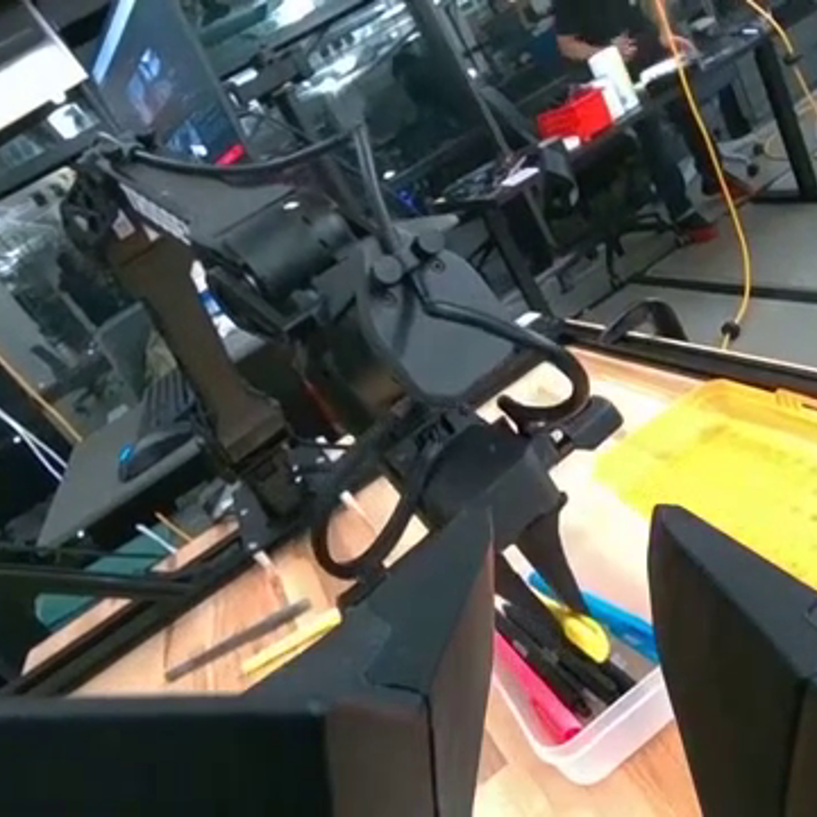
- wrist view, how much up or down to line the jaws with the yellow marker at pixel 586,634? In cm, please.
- Down 20.2 centimeters
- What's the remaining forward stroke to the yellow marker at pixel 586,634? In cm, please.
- 23.6 centimeters
